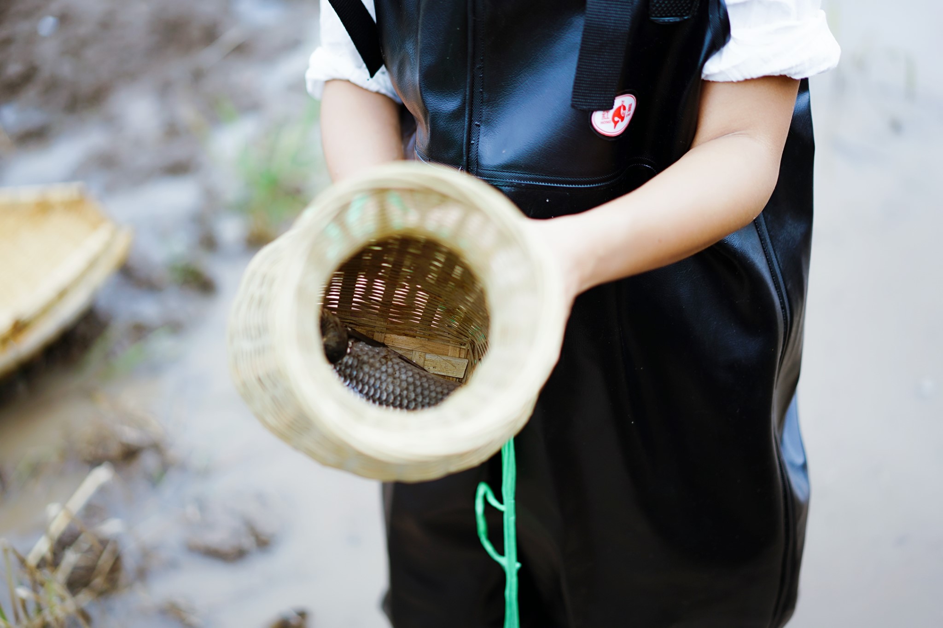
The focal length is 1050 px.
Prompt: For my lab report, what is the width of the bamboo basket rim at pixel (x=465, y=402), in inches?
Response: 7.0

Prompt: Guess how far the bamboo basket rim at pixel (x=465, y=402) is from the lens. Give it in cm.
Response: 61.6

